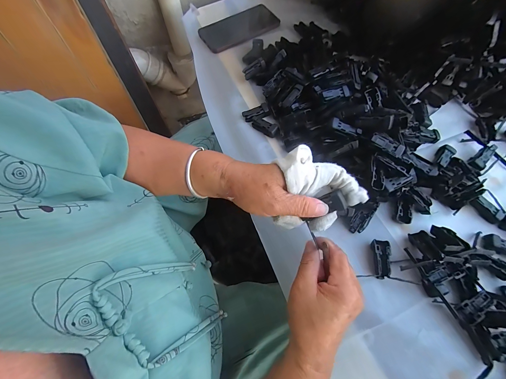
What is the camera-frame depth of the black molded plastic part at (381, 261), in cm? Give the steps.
Edges: (377, 239), (382, 279)
Actual size across the line of sight ≈ 5.1 cm
Size in pixels = sqrt((382 - 377)^2 + (279 - 239)^2) = 40 px
Focal length ≈ 230 px
Distance from the camera = focal length * actual size / size in pixels = 230 * 5.1 / 40 = 29.3 cm
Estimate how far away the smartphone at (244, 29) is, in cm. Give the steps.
Edges: (203, 42), (274, 14)
Actual size across the line of sight ≈ 16.1 cm
Size in pixels = sqrt((274 - 203)^2 + (42 - 14)^2) = 76 px
Distance from the camera = focal length * actual size / size in pixels = 230 * 16.1 / 76 = 48.7 cm
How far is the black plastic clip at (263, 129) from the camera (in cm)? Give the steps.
Edges: (252, 120), (278, 133)
Actual size across the line of sight ≈ 4.8 cm
Size in pixels = sqrt((278 - 252)^2 + (133 - 120)^2) = 29 px
Distance from the camera = focal length * actual size / size in pixels = 230 * 4.8 / 29 = 38.1 cm
